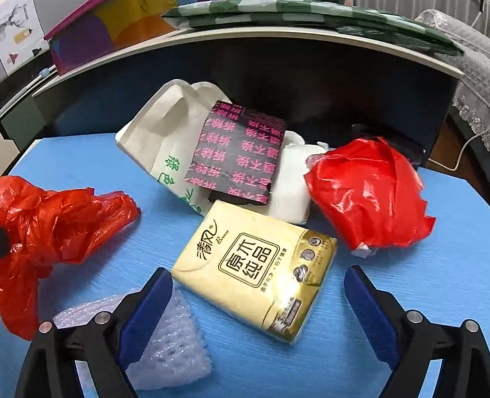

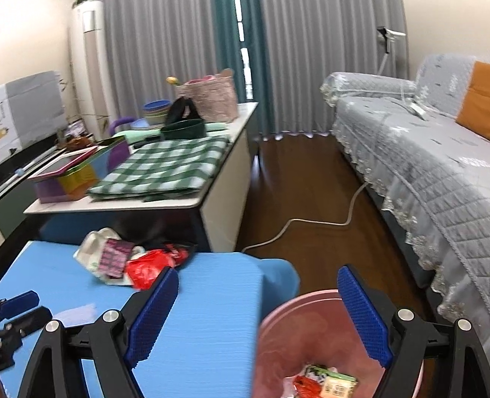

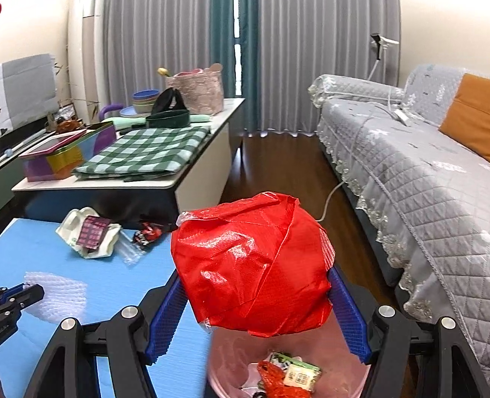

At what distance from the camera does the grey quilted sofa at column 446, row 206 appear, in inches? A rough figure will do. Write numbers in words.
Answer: Thirteen inches.
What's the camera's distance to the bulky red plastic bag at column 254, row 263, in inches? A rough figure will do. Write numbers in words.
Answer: Four inches.
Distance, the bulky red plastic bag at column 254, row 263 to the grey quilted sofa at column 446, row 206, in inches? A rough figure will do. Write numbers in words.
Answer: Eighteen inches.
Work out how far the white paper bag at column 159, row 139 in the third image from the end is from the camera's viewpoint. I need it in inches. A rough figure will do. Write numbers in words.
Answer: Six inches.
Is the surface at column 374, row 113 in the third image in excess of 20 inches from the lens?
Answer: Yes.
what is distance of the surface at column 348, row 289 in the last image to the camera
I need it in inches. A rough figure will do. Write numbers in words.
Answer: Three inches.
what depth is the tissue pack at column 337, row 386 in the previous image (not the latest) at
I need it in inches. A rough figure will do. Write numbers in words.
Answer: Thirteen inches.
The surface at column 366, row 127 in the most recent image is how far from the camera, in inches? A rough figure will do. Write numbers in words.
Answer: Thirty inches.
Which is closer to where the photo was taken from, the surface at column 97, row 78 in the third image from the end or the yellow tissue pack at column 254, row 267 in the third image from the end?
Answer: The yellow tissue pack at column 254, row 267 in the third image from the end.
